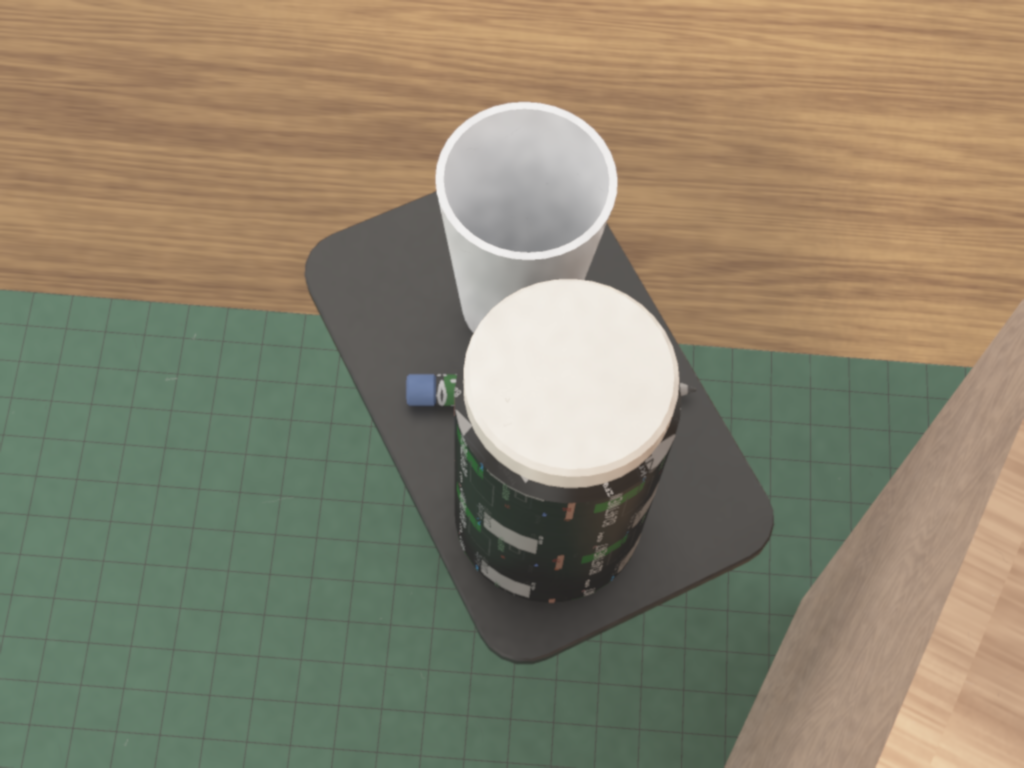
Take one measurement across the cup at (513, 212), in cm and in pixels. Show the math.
Real size: about 6.9 cm
Opposite edges: (445, 227), (616, 191)
Size in the image = sqrt((616 - 445)^2 + (227 - 191)^2) = 175 px
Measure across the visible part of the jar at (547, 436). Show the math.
Real size: about 7.8 cm
Opposite edges: (454, 404), (660, 475)
Size in the image = sqrt((660 - 454)^2 + (475 - 404)^2) = 218 px
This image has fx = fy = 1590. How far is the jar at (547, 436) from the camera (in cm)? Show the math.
Depth = focal length * real size / size in the image = 1590 * 7.8 / 218 = 56.9 cm
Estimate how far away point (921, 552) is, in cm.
46.2
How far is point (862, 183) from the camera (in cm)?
171.1
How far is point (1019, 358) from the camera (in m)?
0.46
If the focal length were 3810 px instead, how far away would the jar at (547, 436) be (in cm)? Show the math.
Depth = focal length * real size / size in the image = 3810 * 7.8 / 218 = 136.3 cm
